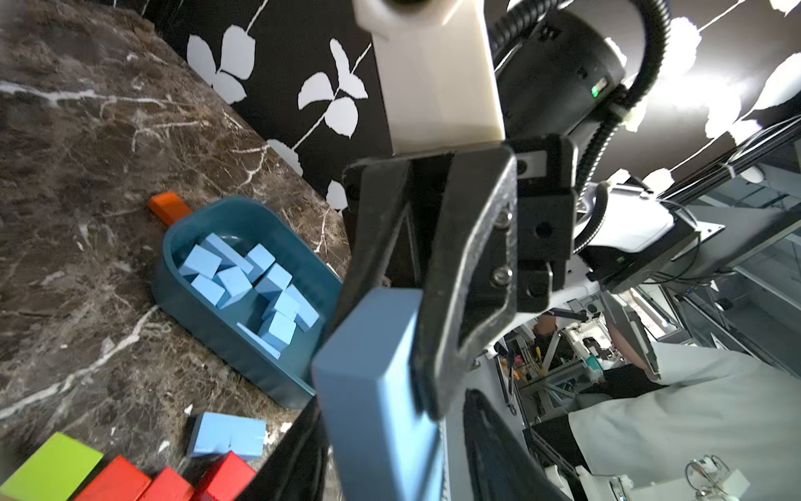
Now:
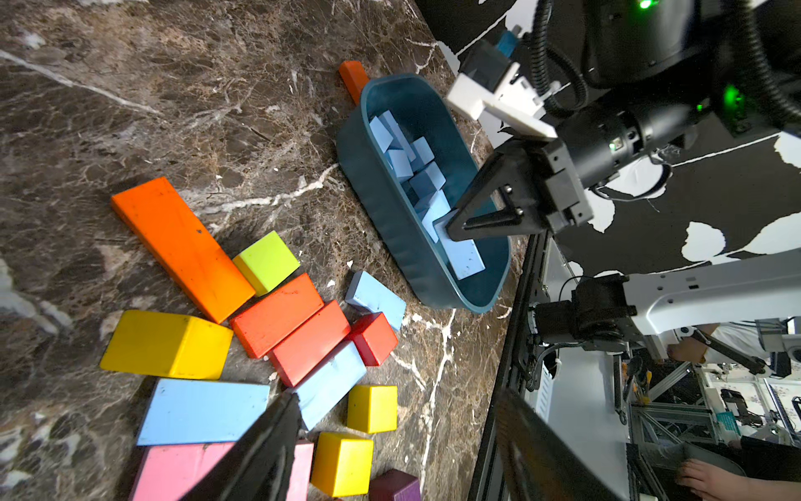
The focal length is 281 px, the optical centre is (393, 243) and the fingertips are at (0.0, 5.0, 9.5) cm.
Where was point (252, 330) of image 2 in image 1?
out of view
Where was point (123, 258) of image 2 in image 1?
out of view
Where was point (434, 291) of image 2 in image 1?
[293, 395]
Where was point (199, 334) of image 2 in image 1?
out of view
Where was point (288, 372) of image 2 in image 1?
out of view
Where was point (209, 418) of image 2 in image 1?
out of view
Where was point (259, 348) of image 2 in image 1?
out of view
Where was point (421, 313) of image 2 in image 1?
[290, 419]
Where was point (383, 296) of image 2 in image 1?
[234, 429]
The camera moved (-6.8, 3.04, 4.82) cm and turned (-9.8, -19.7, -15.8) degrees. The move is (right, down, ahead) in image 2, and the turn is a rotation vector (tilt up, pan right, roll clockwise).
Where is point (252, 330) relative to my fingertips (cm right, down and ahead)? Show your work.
In image 1: out of view, so can't triangulate
Estimated depth ≈ 18.4 cm
Right of the camera ≈ -9.2 cm
Down from the camera ≈ 5.3 cm
From the fingertips = (right, down, depth) − fingertips = (-9.2, 5.3, 18.4) − (0.0, 5.0, 9.5) = (-9.2, 0.3, 8.9) cm
Between the fingers? no
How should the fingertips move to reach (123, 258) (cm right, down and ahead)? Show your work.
In image 1: out of view, so can't triangulate
Estimated depth ≈ 16.2 cm
Right of the camera = (x − centre x) × depth ÷ focal length = (123 − 393) × 16.2 ÷ 281 = -15.6 cm
Down from the camera = (y − centre y) × depth ÷ focal length = (258 − 243) × 16.2 ÷ 281 = 0.9 cm
From the fingertips = (right, down, depth) − fingertips = (-15.6, 0.9, 16.2) − (0.0, 5.0, 9.5) = (-15.6, -4.1, 6.7) cm
Between the fingers? no
